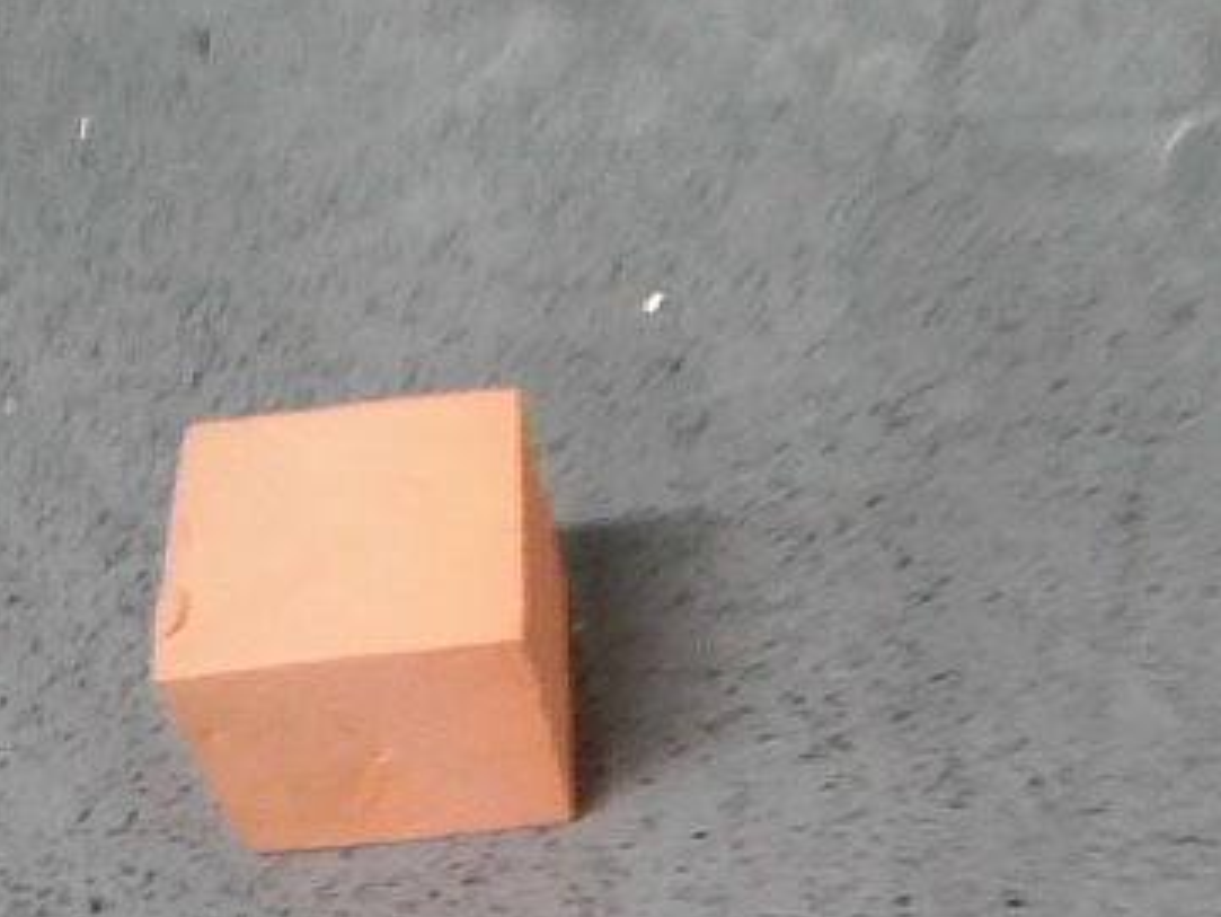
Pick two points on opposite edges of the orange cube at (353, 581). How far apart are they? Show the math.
Real size ≈ 8.0 cm
Edges: (335, 408), (381, 836)
Size in pixels = √((381 − 335)² + (836 − 408)²) = 430 px
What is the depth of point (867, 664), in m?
0.341
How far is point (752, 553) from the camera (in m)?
0.360
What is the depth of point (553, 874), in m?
0.315
